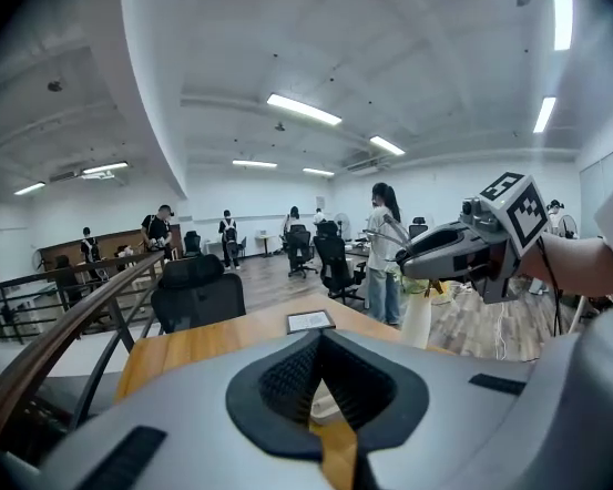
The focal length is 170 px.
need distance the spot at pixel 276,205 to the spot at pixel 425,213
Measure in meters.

Around 4.933 meters

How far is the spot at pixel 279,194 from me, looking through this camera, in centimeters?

Around 600.1 centimeters

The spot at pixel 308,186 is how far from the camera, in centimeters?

Around 649.1 centimeters

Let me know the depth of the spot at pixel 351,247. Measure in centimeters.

Around 237.3 centimeters

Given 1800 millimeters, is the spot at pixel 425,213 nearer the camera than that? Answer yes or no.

No

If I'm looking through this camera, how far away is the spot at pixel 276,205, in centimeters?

Around 602.6 centimeters

